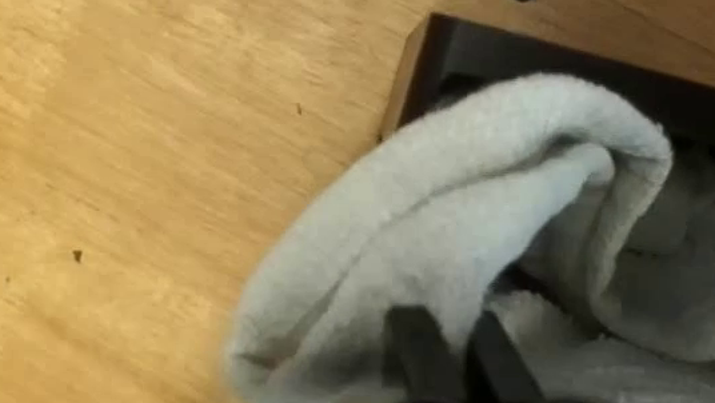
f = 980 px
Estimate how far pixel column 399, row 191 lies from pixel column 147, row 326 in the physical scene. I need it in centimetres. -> Around 20.2cm, point to point.
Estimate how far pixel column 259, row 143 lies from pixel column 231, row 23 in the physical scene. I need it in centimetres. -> Around 4.2cm, point to point.
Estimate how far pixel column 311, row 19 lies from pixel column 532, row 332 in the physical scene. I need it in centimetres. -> Around 16.9cm, point to point.
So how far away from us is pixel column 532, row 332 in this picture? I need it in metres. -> 0.197m or so.
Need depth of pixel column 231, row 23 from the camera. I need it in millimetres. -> 333mm, roughly.
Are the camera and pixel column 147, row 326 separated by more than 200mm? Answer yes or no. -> yes
